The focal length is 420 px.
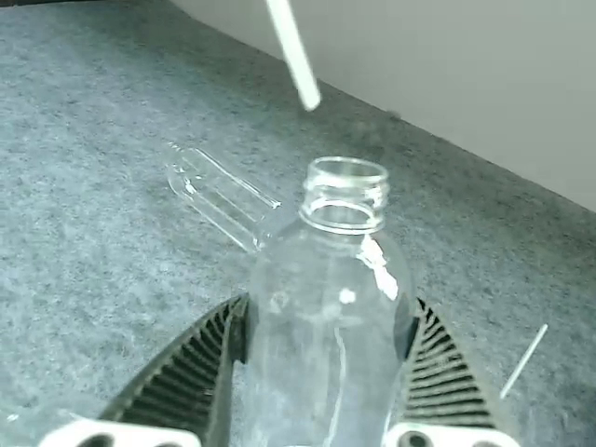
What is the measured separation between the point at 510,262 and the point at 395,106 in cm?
23.8

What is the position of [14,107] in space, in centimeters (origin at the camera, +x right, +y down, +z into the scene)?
(-25.1, -10.0, 35.9)

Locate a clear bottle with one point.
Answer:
(326, 318)

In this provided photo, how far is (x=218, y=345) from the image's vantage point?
99mm

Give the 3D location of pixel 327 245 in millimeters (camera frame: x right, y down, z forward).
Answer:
(4, 5, 98)

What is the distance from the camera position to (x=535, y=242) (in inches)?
13.54

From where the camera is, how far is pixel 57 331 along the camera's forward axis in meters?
0.21

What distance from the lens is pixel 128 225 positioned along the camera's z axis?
0.905 ft

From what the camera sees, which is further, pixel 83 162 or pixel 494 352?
pixel 83 162

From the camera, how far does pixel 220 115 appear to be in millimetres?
411

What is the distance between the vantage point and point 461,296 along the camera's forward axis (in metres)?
0.28

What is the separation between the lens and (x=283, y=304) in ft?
0.33

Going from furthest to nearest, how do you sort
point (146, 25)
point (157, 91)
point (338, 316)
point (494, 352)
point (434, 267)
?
point (146, 25) → point (157, 91) → point (434, 267) → point (494, 352) → point (338, 316)

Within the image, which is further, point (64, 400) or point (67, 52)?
point (67, 52)

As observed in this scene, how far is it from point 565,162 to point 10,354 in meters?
0.45

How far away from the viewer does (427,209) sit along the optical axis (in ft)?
1.16

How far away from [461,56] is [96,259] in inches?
14.71
